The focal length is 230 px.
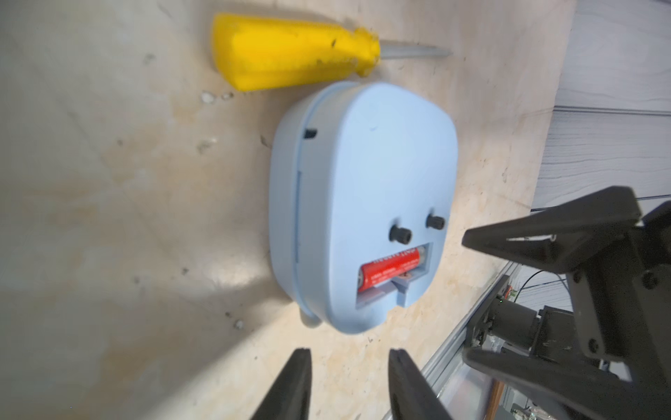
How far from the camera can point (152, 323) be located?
7.4cm

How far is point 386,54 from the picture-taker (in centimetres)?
12.0

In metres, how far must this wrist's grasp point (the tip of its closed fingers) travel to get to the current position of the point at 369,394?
0.124

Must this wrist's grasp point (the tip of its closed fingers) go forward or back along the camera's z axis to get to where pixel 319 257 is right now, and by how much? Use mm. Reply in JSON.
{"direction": "back", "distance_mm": 20}

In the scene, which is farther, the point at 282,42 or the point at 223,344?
the point at 223,344

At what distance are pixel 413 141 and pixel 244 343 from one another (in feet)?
0.339

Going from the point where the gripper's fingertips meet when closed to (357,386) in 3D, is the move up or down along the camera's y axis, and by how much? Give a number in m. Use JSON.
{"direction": "down", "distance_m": 0.062}

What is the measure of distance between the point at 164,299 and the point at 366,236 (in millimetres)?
69

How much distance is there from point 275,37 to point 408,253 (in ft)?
0.296

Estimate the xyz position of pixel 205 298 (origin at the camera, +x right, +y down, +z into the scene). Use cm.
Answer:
(-4.9, 2.6, 8.4)

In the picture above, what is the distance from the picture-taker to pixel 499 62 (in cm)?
23.2

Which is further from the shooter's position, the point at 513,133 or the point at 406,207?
the point at 513,133

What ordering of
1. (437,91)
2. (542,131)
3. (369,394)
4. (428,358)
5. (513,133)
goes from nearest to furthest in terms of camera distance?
(437,91) → (369,394) → (428,358) → (513,133) → (542,131)

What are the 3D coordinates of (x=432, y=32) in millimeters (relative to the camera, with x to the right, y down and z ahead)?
(56, -109, 144)

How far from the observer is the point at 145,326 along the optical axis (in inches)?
2.87

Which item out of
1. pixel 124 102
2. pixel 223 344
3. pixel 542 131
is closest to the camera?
pixel 124 102

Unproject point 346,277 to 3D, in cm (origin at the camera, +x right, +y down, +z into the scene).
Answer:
(0.2, 1.8, 8.0)

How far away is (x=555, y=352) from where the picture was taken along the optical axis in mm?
329

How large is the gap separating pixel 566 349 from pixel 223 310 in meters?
0.442

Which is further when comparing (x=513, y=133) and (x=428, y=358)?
(x=513, y=133)

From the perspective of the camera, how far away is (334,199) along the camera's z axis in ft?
0.230

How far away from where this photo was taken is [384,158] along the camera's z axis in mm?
81

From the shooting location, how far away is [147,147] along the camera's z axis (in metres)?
0.064

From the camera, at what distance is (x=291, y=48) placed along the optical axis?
0.069 m

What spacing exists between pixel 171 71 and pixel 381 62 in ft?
0.308

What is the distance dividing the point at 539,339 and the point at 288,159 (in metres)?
0.451

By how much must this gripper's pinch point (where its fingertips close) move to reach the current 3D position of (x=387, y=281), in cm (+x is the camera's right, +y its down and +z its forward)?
(2.1, -2.4, 1.5)
